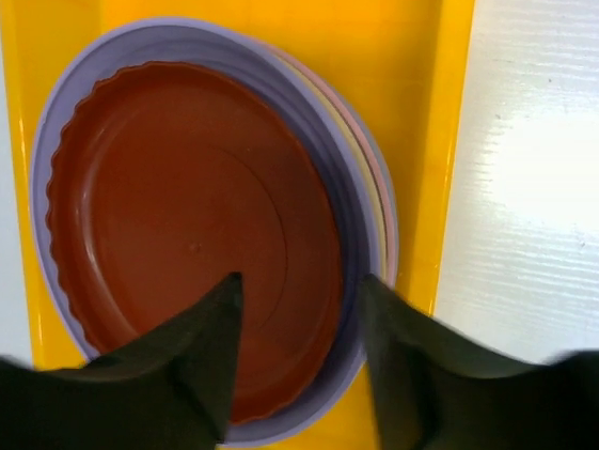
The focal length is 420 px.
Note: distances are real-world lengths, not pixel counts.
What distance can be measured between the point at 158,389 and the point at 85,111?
7.23 inches

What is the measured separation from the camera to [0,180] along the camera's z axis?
0.337 meters

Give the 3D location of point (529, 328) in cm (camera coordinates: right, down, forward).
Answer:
(12.5, 5.6, 22.5)

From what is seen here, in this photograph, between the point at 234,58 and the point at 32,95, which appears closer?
the point at 234,58

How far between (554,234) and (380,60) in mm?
129

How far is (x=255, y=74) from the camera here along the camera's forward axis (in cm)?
16.2

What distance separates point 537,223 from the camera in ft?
0.701

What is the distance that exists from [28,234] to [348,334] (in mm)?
209

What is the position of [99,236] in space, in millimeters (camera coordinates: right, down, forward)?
(-113, 7, 240)

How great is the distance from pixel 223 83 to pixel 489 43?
135 mm

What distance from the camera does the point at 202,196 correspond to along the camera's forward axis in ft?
0.672

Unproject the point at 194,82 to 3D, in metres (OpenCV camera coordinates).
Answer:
(-0.045, -0.061, 0.179)

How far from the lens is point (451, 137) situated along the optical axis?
0.557ft

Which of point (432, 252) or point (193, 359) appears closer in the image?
point (193, 359)

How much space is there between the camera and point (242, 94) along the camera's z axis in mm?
165

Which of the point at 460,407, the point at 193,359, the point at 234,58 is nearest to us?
the point at 460,407

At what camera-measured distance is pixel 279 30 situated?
0.237 metres

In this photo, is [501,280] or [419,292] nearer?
[419,292]

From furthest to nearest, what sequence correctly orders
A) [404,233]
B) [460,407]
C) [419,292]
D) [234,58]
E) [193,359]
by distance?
[404,233] > [419,292] > [234,58] > [193,359] > [460,407]

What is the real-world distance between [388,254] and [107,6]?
0.244m

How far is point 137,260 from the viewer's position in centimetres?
23.5

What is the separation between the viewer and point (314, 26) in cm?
23.1

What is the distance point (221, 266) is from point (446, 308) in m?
0.129
